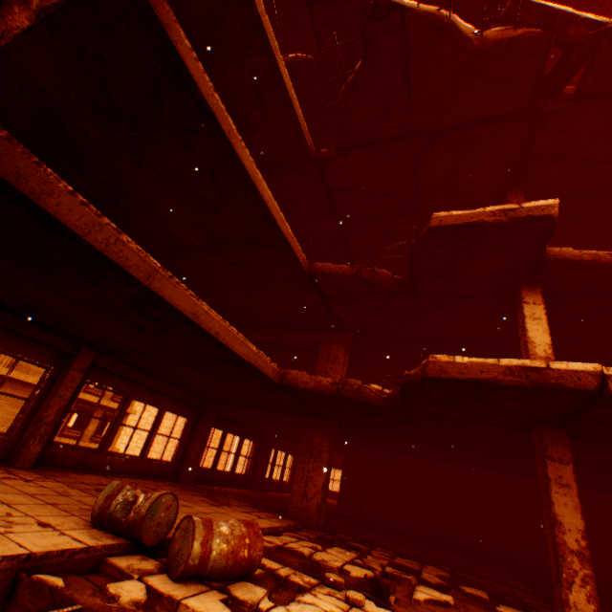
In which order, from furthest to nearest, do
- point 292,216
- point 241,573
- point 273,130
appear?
point 292,216 > point 273,130 > point 241,573

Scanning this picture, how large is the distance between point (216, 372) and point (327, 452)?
4.31m

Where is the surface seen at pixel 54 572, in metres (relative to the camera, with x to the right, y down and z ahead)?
(-2.28, 2.42, 2.78)

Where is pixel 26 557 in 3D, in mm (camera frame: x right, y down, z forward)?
(-2423, 2174, 2650)

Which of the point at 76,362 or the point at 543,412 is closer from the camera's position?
the point at 543,412

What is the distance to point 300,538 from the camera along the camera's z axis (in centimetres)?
660

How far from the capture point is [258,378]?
6609mm

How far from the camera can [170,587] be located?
2889 millimetres

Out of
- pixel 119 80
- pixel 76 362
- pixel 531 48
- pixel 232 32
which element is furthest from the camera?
pixel 76 362

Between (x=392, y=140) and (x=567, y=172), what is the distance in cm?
425

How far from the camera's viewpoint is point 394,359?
39.1ft

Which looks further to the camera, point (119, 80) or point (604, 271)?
point (604, 271)

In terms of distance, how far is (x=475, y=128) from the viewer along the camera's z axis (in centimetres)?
704

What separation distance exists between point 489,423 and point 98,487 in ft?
25.8

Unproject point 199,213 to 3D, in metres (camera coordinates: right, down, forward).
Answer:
(-2.42, -2.10, 6.95)

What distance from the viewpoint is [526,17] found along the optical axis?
5.62 metres

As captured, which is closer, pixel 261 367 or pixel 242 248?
pixel 261 367

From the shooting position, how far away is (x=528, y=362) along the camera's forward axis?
4148mm

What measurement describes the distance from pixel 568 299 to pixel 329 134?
8804 millimetres

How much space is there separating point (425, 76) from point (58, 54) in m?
6.50

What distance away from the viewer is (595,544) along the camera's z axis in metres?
9.52

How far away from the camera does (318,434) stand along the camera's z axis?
928 centimetres

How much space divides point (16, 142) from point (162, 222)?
5.09 meters
